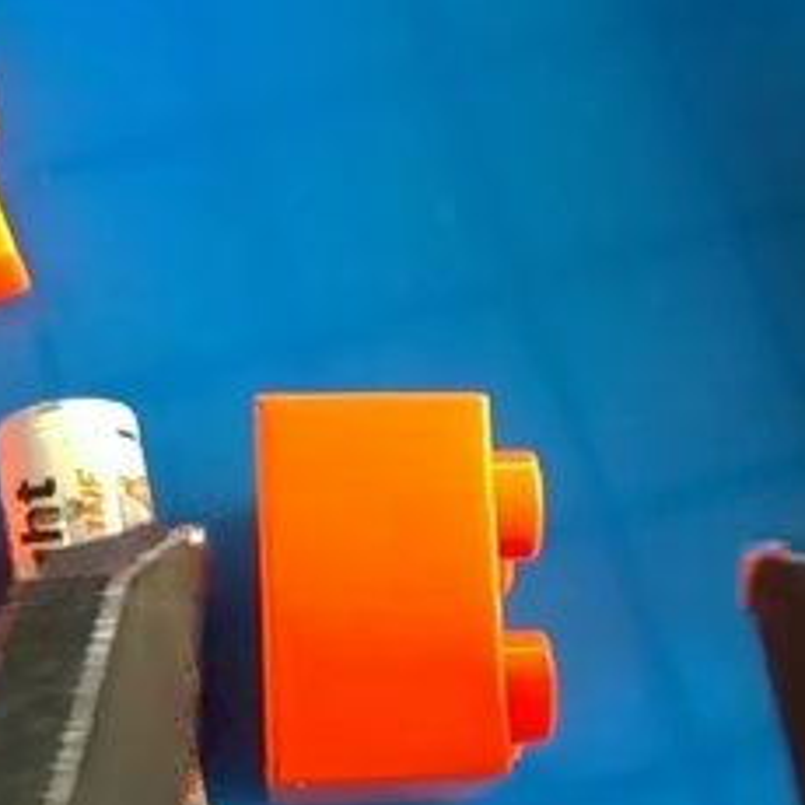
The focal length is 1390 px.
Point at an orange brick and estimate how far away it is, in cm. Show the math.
Position in the image: (383, 586)
Edge pixels: (398, 392), (412, 791)
Size in the image = sqrt((412 - 398)**2 + (791 - 392)**2) = 399 px
Actual size ~ 3.1 cm
Depth = focal length * actual size / size in the image = 1390 * 3.1 / 399 = 10.8 cm
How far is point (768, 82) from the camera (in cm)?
15.0
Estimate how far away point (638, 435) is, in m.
0.139
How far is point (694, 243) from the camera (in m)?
0.145
